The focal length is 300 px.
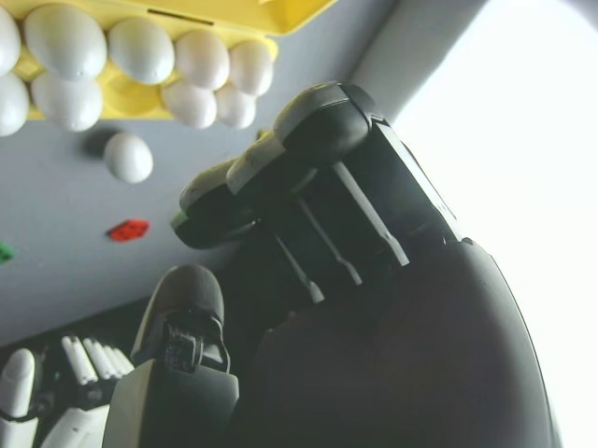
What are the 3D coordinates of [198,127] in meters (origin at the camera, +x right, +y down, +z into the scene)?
(-0.098, -0.087, 0.251)

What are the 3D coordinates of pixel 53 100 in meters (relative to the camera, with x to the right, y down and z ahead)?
(-0.158, -0.079, 0.178)

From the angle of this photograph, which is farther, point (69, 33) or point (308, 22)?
point (308, 22)

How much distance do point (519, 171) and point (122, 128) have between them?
0.38 meters

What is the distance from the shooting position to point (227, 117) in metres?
0.27

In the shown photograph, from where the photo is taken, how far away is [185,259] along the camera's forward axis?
2.011 ft

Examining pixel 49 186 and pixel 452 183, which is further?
pixel 452 183

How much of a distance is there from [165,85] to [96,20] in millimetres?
62

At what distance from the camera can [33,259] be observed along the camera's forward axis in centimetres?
36.0

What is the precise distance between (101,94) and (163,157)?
0.13 meters

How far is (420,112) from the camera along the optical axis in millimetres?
343

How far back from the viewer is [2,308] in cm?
40.9

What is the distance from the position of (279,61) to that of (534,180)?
0.927 feet

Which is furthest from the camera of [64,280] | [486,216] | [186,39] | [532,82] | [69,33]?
[64,280]

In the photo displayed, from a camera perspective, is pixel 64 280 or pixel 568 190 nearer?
pixel 568 190

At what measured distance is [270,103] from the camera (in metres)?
0.35

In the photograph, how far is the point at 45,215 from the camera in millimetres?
309

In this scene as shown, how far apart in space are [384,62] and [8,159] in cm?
37.1

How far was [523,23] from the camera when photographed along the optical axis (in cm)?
24.5

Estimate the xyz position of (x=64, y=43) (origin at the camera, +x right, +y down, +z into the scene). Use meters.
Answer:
(-0.131, -0.099, 0.153)

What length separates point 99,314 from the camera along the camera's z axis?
616mm

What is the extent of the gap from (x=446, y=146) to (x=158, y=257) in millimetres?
490

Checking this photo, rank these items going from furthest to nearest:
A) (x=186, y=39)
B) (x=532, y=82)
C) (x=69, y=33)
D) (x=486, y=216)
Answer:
(x=486, y=216) > (x=532, y=82) > (x=186, y=39) > (x=69, y=33)
